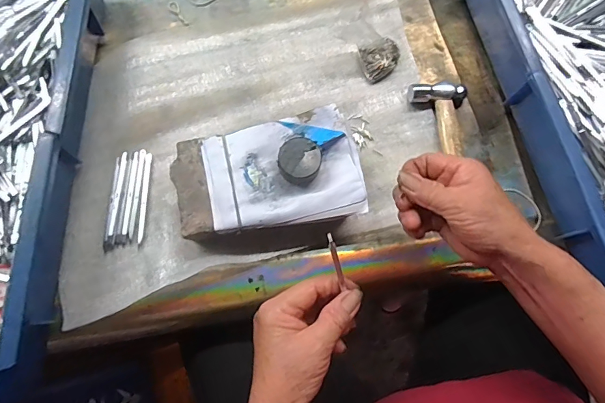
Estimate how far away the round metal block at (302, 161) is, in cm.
37.1
